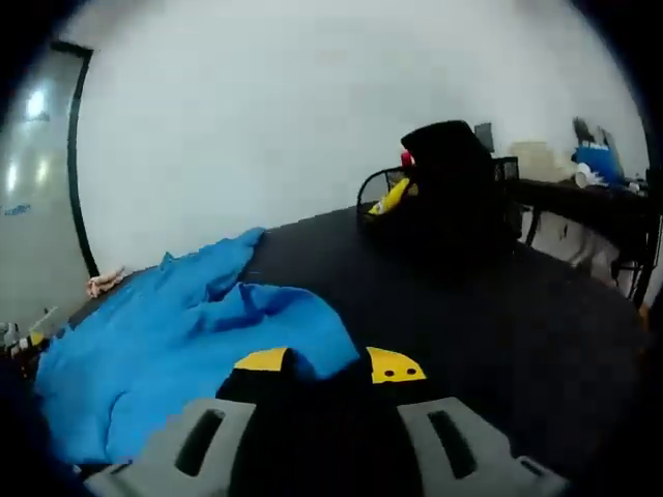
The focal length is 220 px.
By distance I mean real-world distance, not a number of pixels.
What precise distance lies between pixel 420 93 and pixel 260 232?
0.644 meters

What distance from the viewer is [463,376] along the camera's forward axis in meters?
0.085

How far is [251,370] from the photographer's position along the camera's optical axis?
78 mm

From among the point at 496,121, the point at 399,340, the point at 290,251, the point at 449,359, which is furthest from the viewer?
the point at 496,121

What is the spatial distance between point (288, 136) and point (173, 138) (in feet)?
1.347

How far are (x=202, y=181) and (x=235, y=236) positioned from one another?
0.693 ft

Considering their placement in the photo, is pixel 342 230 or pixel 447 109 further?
pixel 447 109

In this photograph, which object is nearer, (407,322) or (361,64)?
(407,322)

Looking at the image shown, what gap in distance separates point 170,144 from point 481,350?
866 mm

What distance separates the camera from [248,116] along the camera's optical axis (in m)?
0.531

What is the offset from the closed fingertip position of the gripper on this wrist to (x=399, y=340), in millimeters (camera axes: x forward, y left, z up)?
(2, -34, -5)

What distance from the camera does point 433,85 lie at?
20.15 inches

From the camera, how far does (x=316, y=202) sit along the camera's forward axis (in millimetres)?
625

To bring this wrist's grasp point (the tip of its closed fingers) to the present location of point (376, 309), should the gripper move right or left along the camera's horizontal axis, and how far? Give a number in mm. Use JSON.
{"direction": "right", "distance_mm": 26}

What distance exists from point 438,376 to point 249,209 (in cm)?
63.7

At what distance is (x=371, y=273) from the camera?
0.224 meters

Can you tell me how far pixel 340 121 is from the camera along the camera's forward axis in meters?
0.553

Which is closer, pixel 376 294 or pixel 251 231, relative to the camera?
pixel 376 294

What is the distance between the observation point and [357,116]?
1.802ft

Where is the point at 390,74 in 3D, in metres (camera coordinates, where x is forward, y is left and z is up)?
(0.503, -0.185, 0.540)

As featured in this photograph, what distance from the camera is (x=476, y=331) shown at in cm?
10.9

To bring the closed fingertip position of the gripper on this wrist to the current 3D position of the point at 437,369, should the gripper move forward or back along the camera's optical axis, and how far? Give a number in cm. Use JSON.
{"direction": "back", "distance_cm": 3.1}

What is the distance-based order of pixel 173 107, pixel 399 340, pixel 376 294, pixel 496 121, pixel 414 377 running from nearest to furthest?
pixel 414 377 < pixel 399 340 < pixel 376 294 < pixel 173 107 < pixel 496 121

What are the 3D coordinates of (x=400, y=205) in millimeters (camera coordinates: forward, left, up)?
(271, -91, 55)

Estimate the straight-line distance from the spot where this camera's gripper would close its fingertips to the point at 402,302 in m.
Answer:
0.061

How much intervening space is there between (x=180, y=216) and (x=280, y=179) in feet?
1.225

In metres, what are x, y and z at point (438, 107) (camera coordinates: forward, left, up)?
(0.538, -0.351, 0.456)
